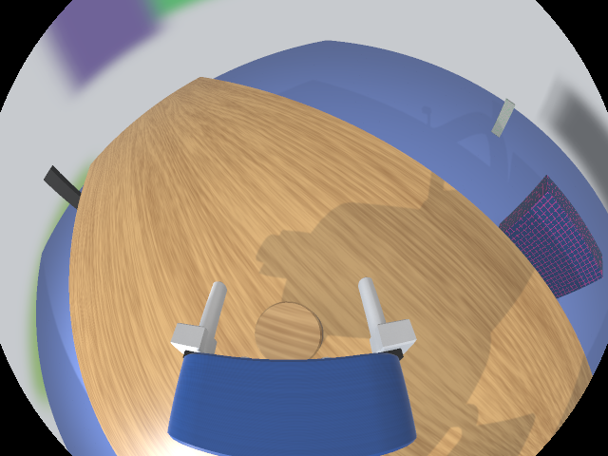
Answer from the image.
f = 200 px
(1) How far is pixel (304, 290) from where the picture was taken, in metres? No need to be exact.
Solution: 0.15
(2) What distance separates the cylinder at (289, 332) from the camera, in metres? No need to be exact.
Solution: 0.11
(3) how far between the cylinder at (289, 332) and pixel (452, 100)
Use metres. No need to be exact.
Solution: 2.89
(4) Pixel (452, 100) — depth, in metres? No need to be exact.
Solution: 1.65
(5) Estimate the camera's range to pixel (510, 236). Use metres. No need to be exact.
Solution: 0.72
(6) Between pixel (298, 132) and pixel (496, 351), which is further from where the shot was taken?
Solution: pixel (298, 132)
